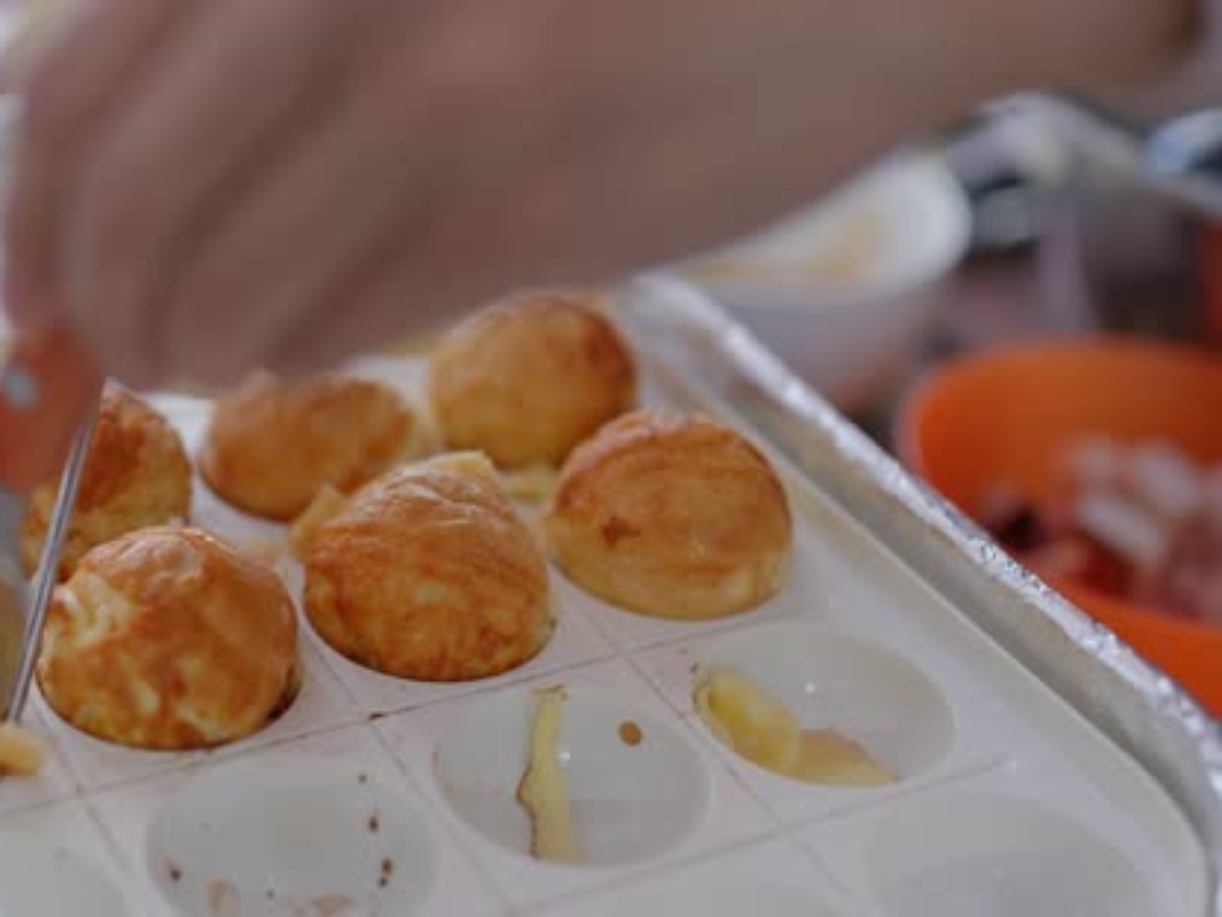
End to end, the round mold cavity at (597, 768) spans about 1.7 inches.
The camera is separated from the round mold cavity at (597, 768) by 16.7 inches.
